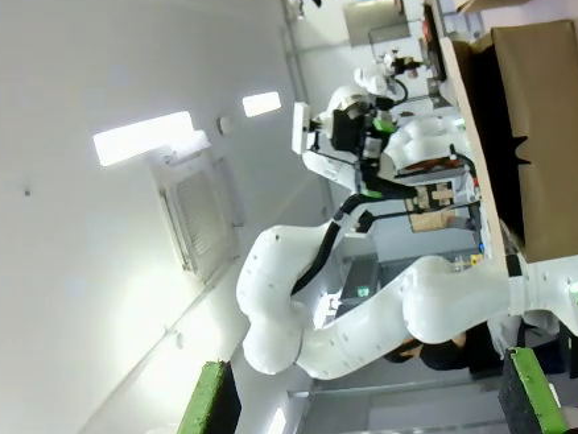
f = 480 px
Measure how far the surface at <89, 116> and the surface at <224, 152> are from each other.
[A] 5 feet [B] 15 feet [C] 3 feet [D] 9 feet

A

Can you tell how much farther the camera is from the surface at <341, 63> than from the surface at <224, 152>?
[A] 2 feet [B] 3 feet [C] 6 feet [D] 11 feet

C

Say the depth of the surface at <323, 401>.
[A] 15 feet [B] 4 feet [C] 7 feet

A

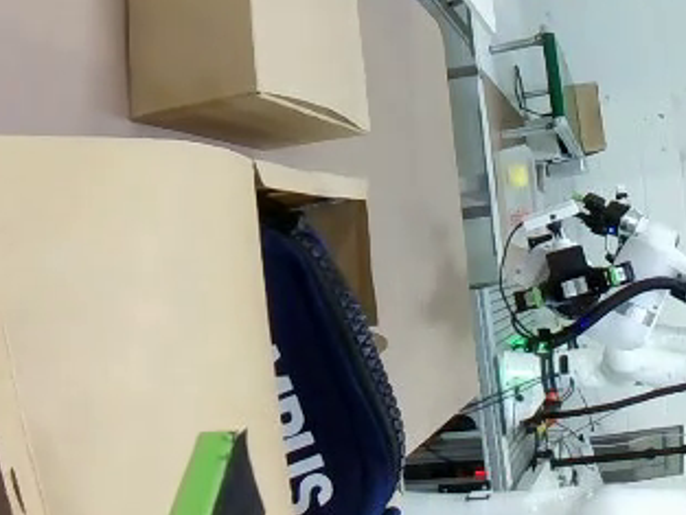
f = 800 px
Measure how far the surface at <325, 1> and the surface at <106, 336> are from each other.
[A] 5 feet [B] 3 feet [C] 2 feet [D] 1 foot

D

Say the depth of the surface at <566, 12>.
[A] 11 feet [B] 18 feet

A

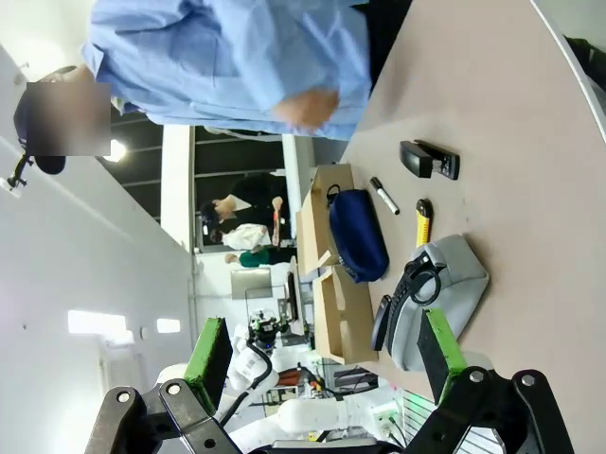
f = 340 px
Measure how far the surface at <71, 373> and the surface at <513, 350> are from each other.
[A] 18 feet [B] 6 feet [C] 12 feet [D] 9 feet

D

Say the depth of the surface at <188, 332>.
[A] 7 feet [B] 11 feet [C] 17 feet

C

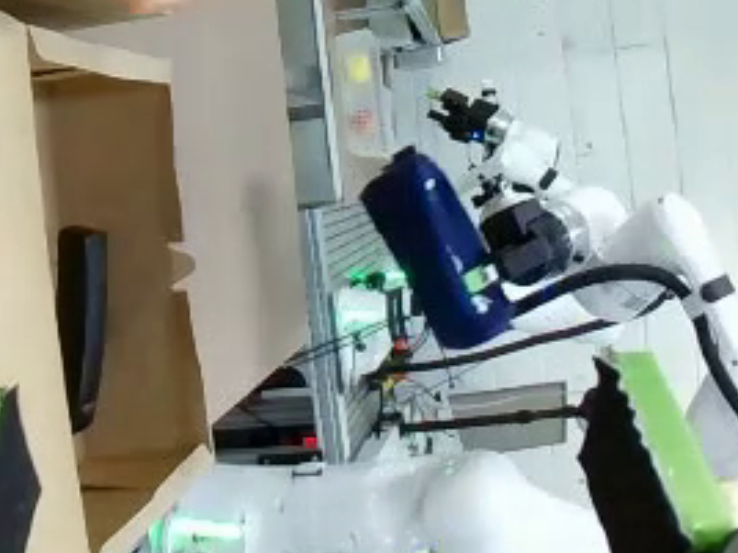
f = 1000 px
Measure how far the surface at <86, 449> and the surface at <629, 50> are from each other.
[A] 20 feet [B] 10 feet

B

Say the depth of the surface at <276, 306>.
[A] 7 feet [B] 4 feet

B

